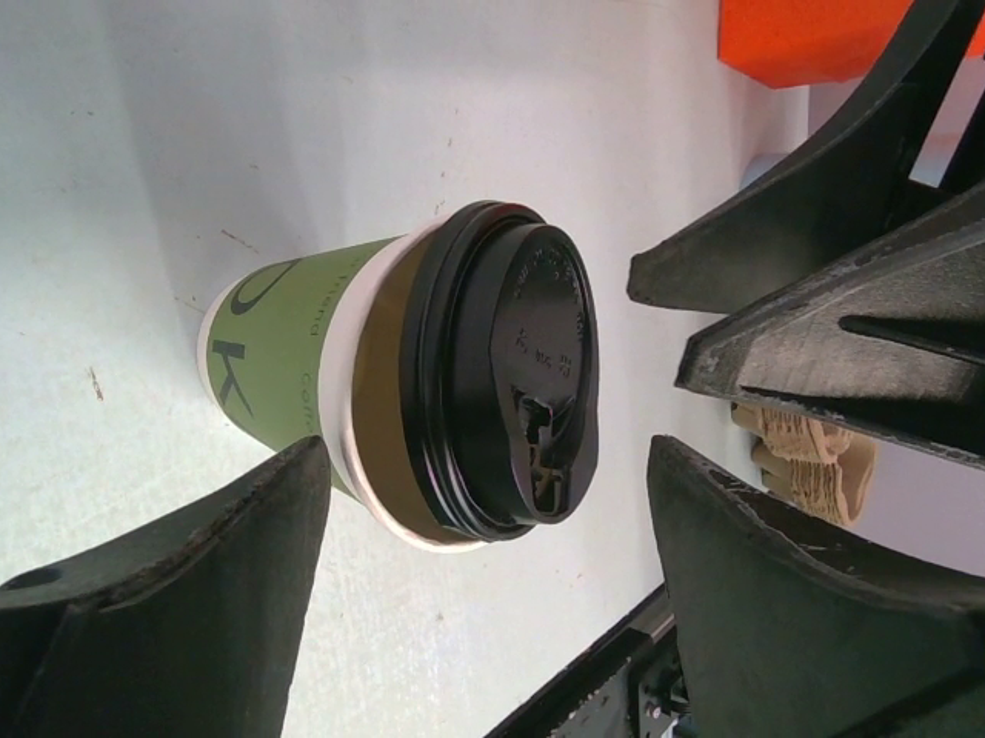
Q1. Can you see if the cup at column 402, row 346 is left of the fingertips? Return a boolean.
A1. true

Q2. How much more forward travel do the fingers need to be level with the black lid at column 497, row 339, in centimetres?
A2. The black lid at column 497, row 339 is 1.4 cm ahead.

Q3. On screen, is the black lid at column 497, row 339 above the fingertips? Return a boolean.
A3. True.

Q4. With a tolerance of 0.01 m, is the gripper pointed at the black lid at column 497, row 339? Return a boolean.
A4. false

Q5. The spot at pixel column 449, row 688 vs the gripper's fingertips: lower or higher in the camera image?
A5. In the camera image, the spot at pixel column 449, row 688 appears lower than the gripper's fingertips.

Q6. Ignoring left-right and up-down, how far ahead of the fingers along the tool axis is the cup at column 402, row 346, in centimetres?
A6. Looks like 1.1 cm.

